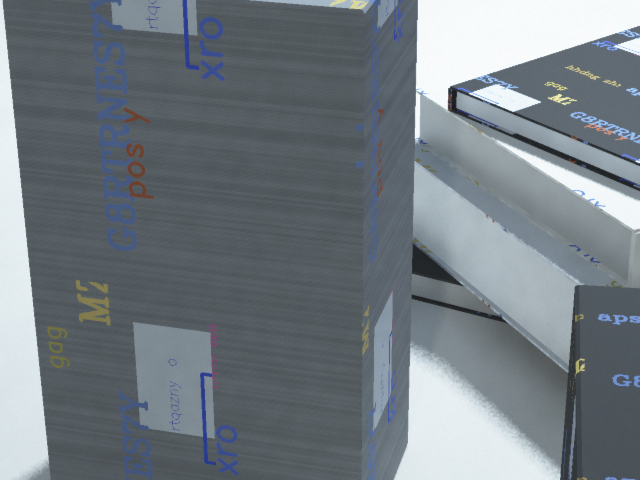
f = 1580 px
camera distance: point 10,178 less than point 103,437?
Options: Yes | No
No
How far away from the viewer does point 514,452 sit?
Options: 0.49 m | 1.02 m | 0.24 m | 0.11 m
0.49 m
Tell me the distance between point 49,65 and point 139,417.
Options: 0.24 m | 0.16 m | 0.36 m | 0.10 m
0.10 m
Distance from camera: which is greater, point 549,338 or point 139,417?
Options: point 549,338 | point 139,417
point 549,338
distance camera point 136,53
Options: 0.39 m | 0.18 m
0.39 m
Estimate the real-world distance between point 103,437 and point 514,452.
Options: 0.21 m | 0.13 m
0.13 m
Report the depth value at point 49,65.
Options: 0.18 m | 1.86 m | 0.40 m | 0.86 m
0.40 m
So how far is point 10,178 from point 136,53?
Options: 2.76 m | 0.63 m | 1.32 m | 0.30 m
0.30 m
